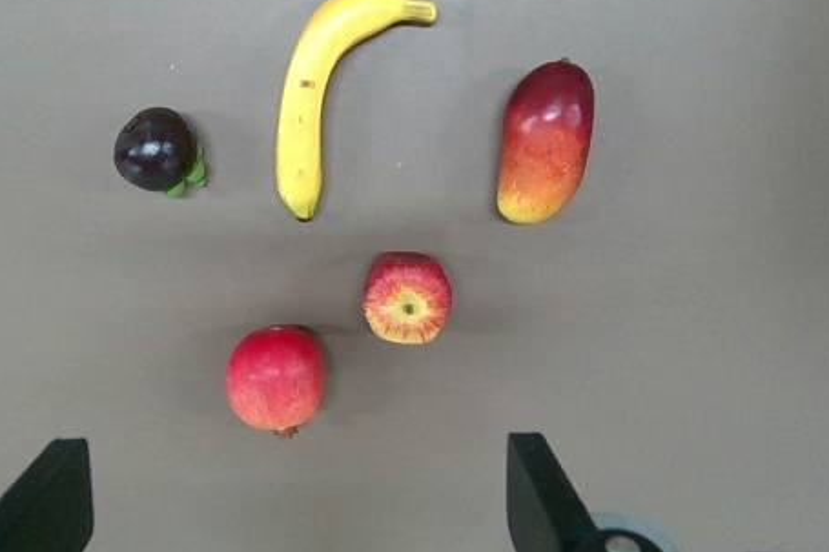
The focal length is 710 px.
(1) gripper aperture needed for the dark purple fruit at pixel [155, 150]? Use a full sentence.
Solution: The dark purple fruit at pixel [155, 150] is roughly 6.3 cm across.
(2) Looking at the picture, what's the actual width of the red-yellow mango? Use a full sentence.
Solution: The physical width of the red-yellow mango comes out to 6.2 cm.
(3) 4 cm of clearance, enough for the round red fruit at pixel [274, 378]? Answer yes or no.
Solution: no
(4) Please estimate the real-world length of the red-yellow mango, taking its longest visible dimension. Use a full sentence.
Solution: At full length, the red-yellow mango measures close to 11.5 cm.
(5) Estimate the apple's real width, not how big it looks in the image. Tell me briefly.
Solution: For the apple, the width is 6.4 cm.
(6) How far off is the banana at pixel [316, 88] from the dark purple fruit at pixel [155, 150]? Use a full sentence.
Solution: A string stretched from the dark purple fruit at pixel [155, 150] to the banana would measure 12.3 cm.
